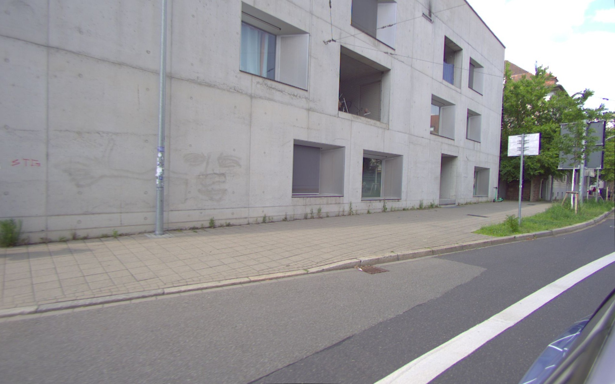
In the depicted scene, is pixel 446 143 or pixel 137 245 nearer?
pixel 137 245

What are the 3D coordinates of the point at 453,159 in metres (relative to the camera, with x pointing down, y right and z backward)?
(-1.77, 9.66, -20.55)

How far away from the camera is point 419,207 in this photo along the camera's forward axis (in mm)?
16893

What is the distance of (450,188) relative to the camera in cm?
1910

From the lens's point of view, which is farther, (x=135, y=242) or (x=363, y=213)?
(x=363, y=213)

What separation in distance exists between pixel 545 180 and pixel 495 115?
501 inches

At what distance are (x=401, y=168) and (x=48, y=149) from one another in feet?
44.6

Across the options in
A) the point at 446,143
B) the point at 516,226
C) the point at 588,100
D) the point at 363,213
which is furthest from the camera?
the point at 588,100

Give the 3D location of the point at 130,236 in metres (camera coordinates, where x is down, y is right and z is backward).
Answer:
(1.05, -3.91, -7.20)

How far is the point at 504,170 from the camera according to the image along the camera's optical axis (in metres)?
26.1

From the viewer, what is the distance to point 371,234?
8644mm

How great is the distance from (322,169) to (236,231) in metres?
5.09

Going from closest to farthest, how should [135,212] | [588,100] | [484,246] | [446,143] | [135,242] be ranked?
[135,242] < [135,212] < [484,246] < [446,143] < [588,100]

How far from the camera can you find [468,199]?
21.5 m

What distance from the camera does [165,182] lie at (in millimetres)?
8015

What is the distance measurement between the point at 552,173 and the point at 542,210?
17.8m

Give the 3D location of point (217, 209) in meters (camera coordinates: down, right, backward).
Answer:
(0.58, -2.44, -9.02)

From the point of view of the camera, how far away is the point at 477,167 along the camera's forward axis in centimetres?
2276

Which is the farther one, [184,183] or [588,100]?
[588,100]

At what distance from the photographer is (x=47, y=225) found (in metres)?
6.45

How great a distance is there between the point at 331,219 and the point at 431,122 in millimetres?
9714

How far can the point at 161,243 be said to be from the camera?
22.0 feet

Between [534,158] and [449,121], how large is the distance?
12.6 meters
